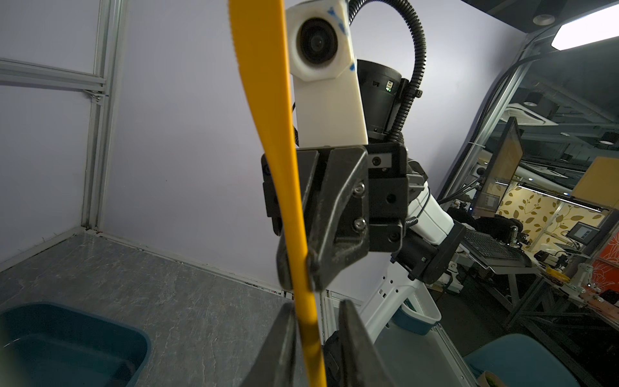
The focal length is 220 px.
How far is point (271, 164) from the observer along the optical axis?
65 mm

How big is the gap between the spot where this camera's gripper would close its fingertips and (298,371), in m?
0.401

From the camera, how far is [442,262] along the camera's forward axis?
395mm

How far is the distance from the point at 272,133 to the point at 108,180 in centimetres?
84.1

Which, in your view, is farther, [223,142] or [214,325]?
[223,142]

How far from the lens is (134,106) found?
0.602m

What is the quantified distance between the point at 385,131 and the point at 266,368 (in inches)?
8.13

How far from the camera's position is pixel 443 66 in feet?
1.994

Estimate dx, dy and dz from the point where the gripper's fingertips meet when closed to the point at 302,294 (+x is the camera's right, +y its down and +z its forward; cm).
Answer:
(-0.3, -1.6, -1.6)

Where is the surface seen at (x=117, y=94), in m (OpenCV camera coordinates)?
(-0.533, -0.245, 0.590)

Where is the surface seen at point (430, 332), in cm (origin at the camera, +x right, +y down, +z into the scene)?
(44.0, 50.2, 82.0)

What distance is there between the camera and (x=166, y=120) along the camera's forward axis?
613 millimetres

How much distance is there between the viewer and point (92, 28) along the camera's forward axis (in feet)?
1.716

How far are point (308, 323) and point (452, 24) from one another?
0.777 metres

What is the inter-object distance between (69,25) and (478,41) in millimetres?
995

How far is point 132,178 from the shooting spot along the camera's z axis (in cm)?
65.0

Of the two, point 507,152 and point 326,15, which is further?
point 507,152

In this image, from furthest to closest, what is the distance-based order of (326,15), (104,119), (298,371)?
(104,119) → (298,371) → (326,15)

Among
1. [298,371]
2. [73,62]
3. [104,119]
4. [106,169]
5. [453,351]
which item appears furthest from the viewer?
[453,351]

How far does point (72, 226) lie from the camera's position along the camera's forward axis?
0.636 meters

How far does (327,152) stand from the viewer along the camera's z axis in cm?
13.5

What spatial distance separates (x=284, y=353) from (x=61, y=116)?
0.772m

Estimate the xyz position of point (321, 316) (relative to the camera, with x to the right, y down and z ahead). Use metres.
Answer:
(0.025, 0.376, 0.694)

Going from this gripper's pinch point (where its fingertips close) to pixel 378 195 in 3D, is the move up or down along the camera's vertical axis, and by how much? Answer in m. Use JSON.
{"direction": "up", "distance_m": 0.048}

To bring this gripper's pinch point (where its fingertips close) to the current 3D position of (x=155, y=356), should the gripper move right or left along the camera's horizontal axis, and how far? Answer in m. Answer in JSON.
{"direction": "left", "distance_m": 0.317}

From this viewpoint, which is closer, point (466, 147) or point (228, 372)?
point (228, 372)

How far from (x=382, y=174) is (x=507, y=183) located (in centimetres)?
78.8
